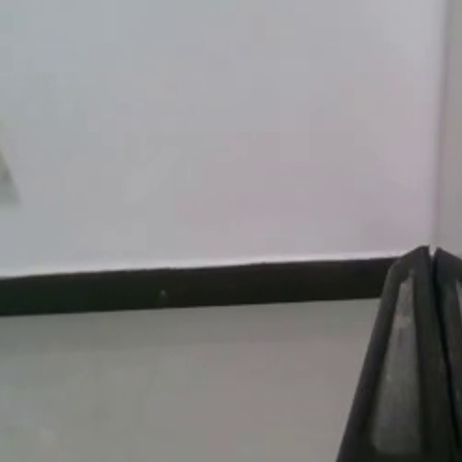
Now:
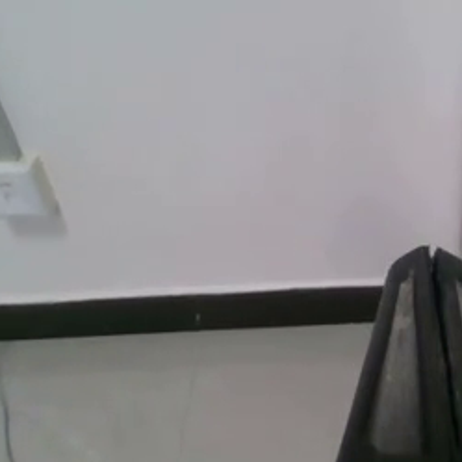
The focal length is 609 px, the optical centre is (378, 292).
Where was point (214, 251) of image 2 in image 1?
[177, 222]
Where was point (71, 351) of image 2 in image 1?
[28, 330]
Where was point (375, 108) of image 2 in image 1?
[343, 65]
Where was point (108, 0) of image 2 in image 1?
out of view
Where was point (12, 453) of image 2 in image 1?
out of view
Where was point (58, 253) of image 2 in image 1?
[11, 224]
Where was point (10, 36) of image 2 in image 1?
out of view
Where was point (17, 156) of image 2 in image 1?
out of view
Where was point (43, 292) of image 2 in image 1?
out of view
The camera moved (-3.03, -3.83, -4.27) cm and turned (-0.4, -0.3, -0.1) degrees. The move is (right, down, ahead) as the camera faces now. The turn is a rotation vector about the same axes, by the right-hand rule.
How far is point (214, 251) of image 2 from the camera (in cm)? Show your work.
Match in image 1: (177, 222)
Lens distortion: small
With the camera's turn undone = (177, 222) rotated by (0.4, 0.3, 0.1) degrees = (180, 217)
Shift in x = 180 - 214 = -34 px
Pixels from centre = 180 - 378 = -198 px
Depth = (focal length * move right - pixels from centre * move ahead) / shift = (609 * (-3.03) - (-198) * (-4.27)) / (-34) = (-1845.27 - 845.46) / (-34) = -2690.73 / (-34) = 79.1 cm
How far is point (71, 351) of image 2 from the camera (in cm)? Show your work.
Match in image 1: (28, 330)
Lens distortion: small
With the camera's turn undone = (28, 330) rotated by (0.4, 0.3, 0.1) degrees = (32, 325)
Shift in x = 32 - 71 = -39 px
Pixels from centre = 32 - 378 = -346 px
Depth = (focal length * move right - pixels from centre * move ahead) / shift = (609 * (-3.03) - (-346) * (-4.27)) / (-39) = (-1845.27 - 1477.42) / (-39) = -3322.69 / (-39) = 85.2 cm
